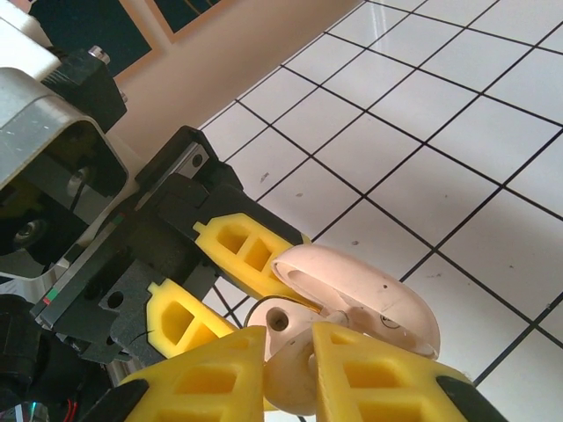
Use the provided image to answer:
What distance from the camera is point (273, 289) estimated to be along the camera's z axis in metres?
0.120

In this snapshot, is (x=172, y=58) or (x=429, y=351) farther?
(x=172, y=58)

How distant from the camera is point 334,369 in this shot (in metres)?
0.066

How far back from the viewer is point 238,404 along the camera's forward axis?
0.056 m

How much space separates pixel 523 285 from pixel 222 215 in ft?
0.982

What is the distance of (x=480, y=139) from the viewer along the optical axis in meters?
0.394

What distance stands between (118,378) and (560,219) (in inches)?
18.82

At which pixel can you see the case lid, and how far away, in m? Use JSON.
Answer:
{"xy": [369, 290], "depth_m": 0.095}

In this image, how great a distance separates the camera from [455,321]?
306mm

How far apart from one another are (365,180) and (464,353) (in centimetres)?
20.9

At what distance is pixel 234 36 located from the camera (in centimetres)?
60.3

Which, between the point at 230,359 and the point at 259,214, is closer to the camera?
the point at 230,359

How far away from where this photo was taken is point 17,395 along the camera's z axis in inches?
12.01

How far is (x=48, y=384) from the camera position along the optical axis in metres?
0.337

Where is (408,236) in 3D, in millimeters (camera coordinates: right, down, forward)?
(133, 23, 361)

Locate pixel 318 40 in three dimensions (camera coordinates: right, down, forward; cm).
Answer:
(6.4, -30.4, 60.4)

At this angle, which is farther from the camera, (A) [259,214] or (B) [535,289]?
(B) [535,289]

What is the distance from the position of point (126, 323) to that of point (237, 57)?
60.0 centimetres
